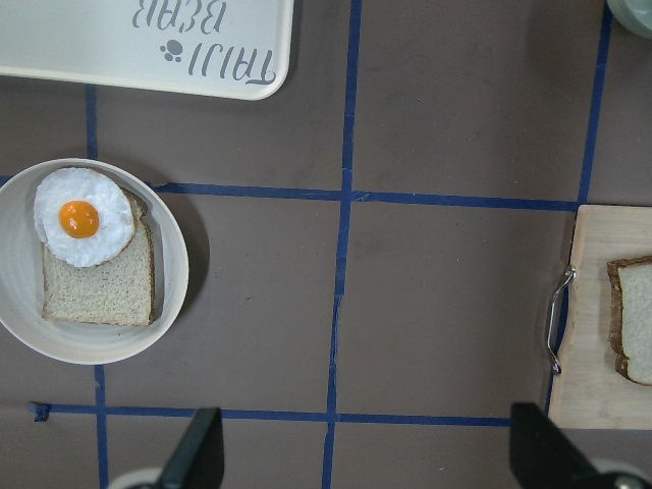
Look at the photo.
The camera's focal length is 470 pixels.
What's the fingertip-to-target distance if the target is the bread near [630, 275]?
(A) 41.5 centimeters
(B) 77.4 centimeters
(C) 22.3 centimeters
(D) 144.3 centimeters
A
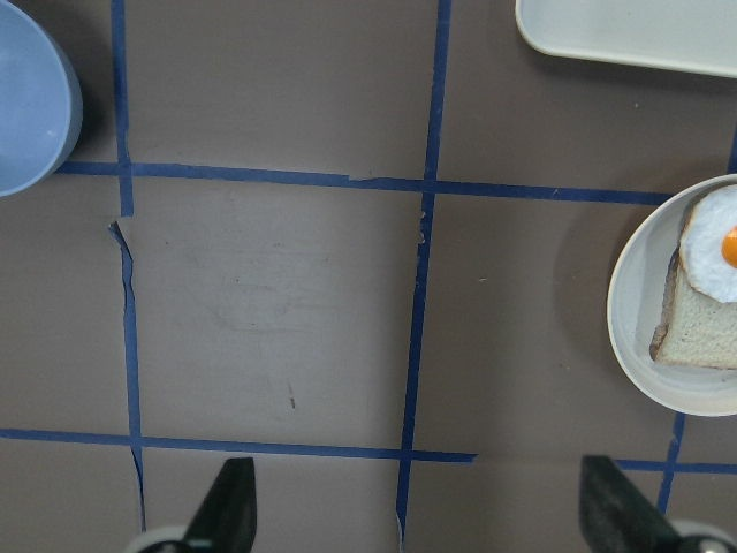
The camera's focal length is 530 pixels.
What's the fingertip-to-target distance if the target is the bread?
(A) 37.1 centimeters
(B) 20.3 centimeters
A
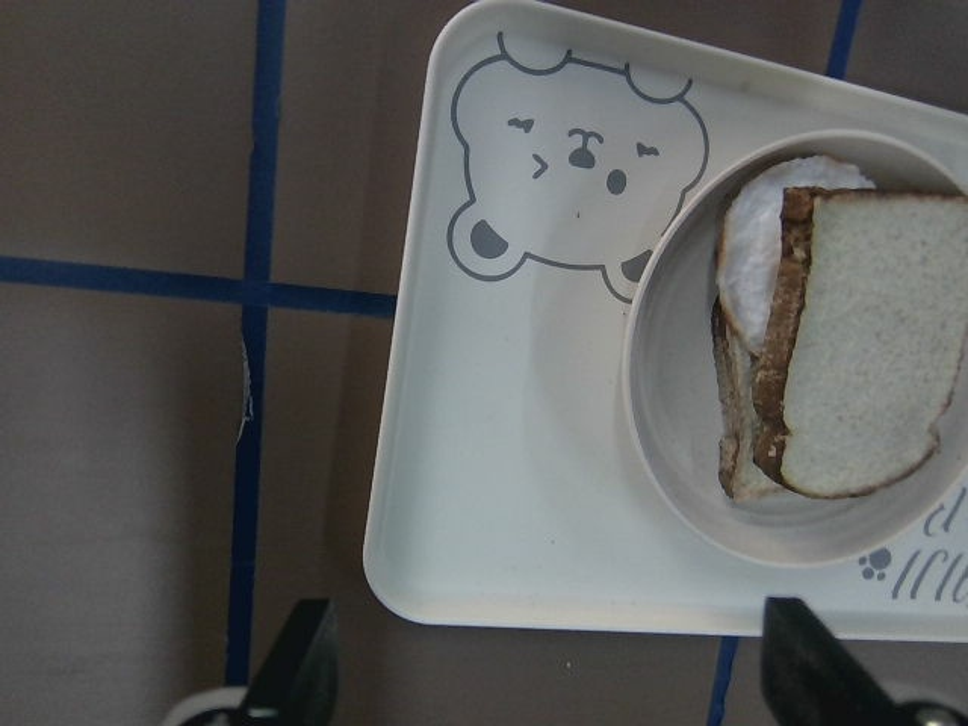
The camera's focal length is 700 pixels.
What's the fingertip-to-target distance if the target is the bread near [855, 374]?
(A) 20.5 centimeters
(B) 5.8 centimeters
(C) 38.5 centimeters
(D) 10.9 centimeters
A
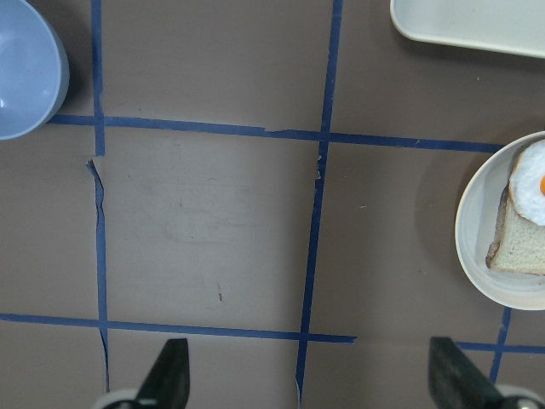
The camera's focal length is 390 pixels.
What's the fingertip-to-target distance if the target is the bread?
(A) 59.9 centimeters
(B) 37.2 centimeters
B
